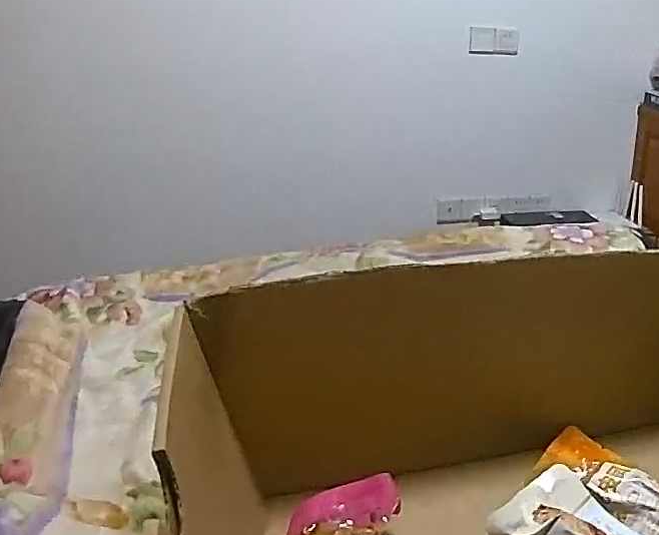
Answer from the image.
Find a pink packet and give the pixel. (348, 509)
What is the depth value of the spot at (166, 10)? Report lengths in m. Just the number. 1.74
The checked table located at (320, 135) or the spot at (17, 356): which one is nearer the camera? No checked table in this image
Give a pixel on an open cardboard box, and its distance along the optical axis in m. (458, 359), 0.31 meters
